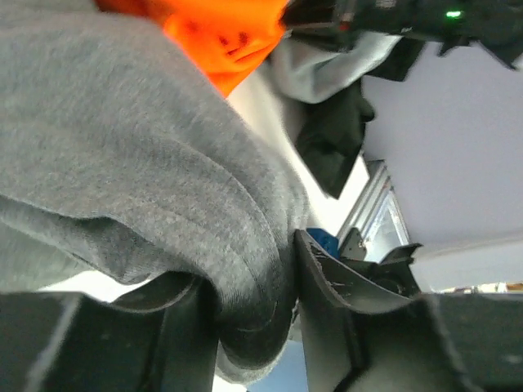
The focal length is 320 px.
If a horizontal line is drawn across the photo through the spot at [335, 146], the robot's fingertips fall below it.
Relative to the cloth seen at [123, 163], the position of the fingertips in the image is lower.
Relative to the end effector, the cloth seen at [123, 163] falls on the left.
